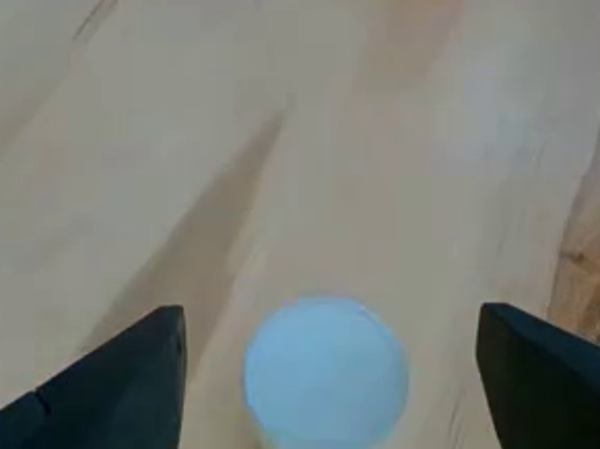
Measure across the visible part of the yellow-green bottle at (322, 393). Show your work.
True span ≈ 2.6 cm
Edge pixels: (252, 418), (407, 364)
Span in the image = √((407 - 252)² + (418 - 364)²) = 164 px
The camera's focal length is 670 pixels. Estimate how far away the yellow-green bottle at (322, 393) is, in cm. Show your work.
Distance = focal length · true span / span in the image = 670 · 2.6 / 164 = 10.6 cm
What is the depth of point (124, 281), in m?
0.180
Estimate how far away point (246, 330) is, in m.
0.173
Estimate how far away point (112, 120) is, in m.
0.207
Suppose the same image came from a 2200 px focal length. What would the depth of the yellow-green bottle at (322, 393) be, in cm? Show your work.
Distance = focal length · true span / span in the image = 2200 · 2.6 / 164 = 34.9 cm
